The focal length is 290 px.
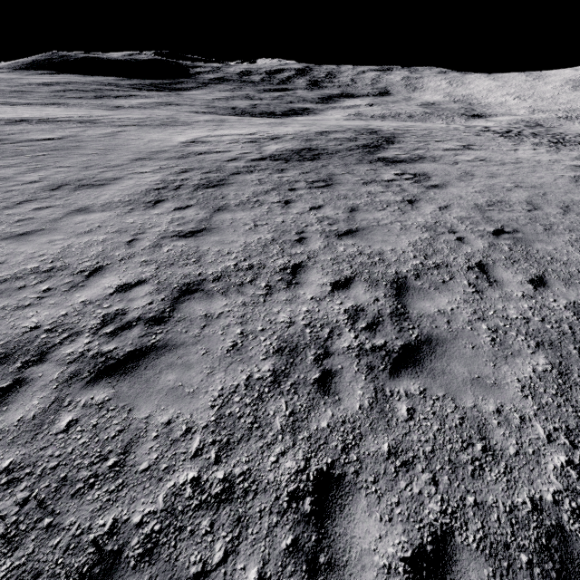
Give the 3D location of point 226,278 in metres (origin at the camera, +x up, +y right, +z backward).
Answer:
(0.23, -1.29, -5.84)

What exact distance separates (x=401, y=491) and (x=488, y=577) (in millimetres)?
848

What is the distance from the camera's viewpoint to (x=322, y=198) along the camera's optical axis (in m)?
9.76

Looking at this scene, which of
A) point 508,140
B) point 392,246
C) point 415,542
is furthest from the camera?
point 508,140

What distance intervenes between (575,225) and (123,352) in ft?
39.0

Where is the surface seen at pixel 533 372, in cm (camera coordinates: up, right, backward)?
(-118, 351, -419)

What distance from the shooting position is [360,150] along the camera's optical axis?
653 inches

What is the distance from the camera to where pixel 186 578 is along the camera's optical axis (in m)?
2.45

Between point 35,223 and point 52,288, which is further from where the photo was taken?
point 35,223

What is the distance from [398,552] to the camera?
2617 millimetres

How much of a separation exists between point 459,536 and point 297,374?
90.2 inches

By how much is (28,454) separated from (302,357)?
333 cm

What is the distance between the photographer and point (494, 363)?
4.29 m

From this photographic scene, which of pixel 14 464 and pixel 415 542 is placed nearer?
pixel 415 542

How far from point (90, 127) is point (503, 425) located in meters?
27.6

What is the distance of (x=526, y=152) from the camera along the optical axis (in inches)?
695

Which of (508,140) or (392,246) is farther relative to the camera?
(508,140)

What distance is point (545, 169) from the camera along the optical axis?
14.0 m

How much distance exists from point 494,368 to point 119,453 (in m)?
5.00

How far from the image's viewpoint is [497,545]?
2.68m

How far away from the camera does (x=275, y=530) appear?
2713 mm

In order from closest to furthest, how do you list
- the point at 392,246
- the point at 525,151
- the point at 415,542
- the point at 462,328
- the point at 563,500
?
1. the point at 415,542
2. the point at 563,500
3. the point at 462,328
4. the point at 392,246
5. the point at 525,151

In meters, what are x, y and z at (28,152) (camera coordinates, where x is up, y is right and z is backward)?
(6.70, -12.76, -14.16)
